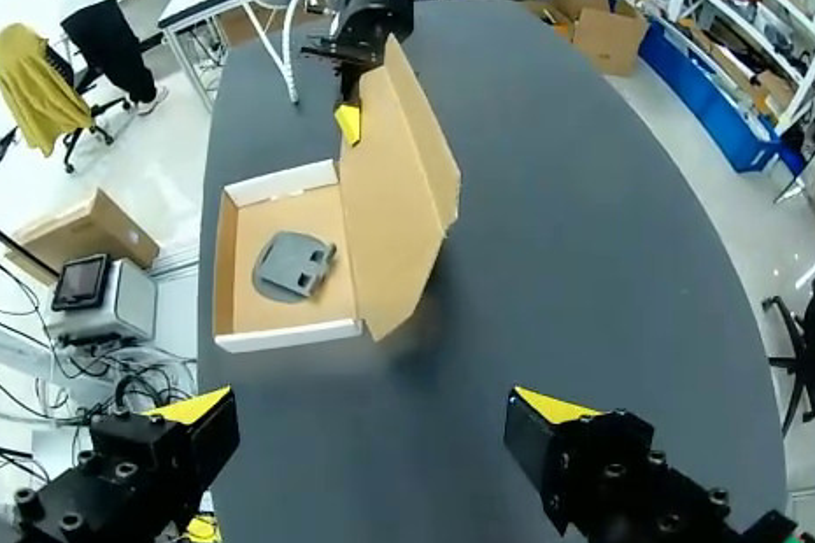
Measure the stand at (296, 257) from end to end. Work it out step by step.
Actual size: about 8.0 cm
Opposite edges: (277, 300), (308, 233)
Size in the image = sqrt((308 - 277)^2 + (300 - 233)^2) = 74 px
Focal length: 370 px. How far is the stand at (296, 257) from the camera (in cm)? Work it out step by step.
Distance = focal length * actual size / size in the image = 370 * 8.0 / 74 = 40.0 cm
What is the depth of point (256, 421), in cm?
32.8
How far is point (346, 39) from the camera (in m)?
0.329
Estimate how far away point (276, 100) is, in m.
0.552
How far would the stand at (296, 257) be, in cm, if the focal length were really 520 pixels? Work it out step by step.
Distance = focal length * actual size / size in the image = 520 * 8.0 / 74 = 56.2 cm
